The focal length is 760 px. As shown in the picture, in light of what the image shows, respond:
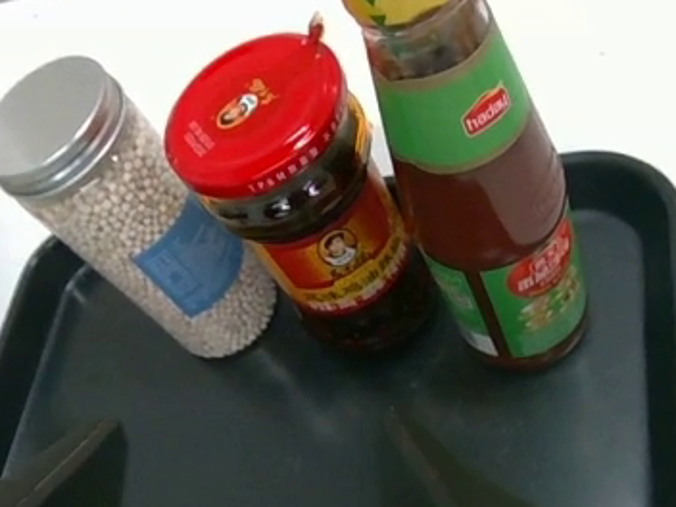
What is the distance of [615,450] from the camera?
0.28 m

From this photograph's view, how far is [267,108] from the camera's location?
0.25 meters

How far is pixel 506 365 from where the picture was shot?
30.7 centimetres

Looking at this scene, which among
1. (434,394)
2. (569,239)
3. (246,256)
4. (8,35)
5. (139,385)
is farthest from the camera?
(8,35)

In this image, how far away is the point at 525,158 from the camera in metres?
0.22

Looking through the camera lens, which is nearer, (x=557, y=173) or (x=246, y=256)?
(x=557, y=173)

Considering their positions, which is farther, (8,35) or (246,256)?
(8,35)

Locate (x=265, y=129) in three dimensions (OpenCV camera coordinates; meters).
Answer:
(-0.023, -0.039, 0.245)

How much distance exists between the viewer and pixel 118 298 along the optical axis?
423 millimetres

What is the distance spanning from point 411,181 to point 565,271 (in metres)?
0.07

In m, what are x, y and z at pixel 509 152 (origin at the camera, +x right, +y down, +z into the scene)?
(0.047, -0.027, 0.219)

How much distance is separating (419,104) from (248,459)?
0.644 feet

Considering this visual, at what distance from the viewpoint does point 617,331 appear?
310 mm

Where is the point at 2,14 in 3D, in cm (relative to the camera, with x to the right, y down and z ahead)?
(-29.7, -21.1, 66.6)

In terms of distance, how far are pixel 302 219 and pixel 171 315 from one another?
0.11 meters

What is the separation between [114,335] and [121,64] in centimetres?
23.1

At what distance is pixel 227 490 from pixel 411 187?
0.573 feet

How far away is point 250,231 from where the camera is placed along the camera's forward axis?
0.866ft

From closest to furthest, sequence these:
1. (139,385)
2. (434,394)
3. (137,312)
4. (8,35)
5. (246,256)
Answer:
(434,394) < (246,256) < (139,385) < (137,312) < (8,35)

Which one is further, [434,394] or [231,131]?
[434,394]

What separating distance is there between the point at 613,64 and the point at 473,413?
0.625ft

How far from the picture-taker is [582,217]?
0.34m

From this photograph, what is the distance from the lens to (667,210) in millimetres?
306
